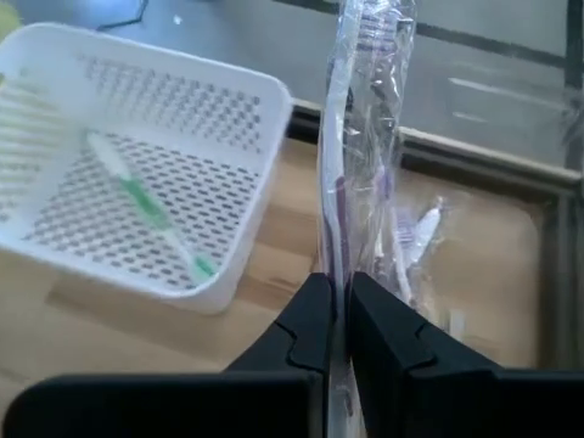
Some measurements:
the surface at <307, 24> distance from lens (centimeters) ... 163.4
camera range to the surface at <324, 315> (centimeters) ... 7.7
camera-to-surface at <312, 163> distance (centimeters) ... 32.0
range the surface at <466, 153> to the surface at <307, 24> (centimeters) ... 153.4
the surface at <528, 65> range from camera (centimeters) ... 157.0
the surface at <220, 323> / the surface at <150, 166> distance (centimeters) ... 13.7
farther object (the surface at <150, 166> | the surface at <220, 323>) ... surface at <150, 166>
